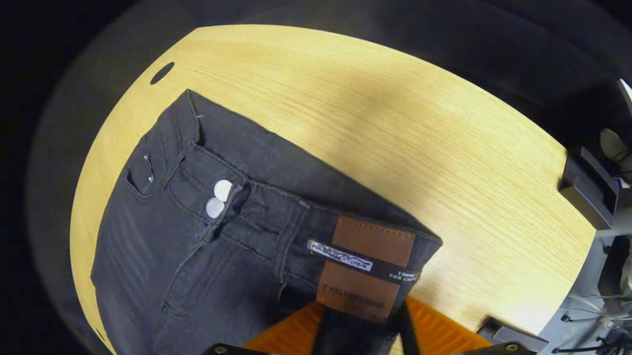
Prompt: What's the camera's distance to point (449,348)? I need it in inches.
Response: 2.2 inches

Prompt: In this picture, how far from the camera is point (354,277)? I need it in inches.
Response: 4.2 inches

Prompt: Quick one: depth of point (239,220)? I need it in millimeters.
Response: 145 millimeters

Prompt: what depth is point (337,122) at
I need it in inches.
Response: 6.5 inches

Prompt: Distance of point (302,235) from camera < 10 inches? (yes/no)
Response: yes

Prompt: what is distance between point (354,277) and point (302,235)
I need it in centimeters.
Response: 4.0 centimeters

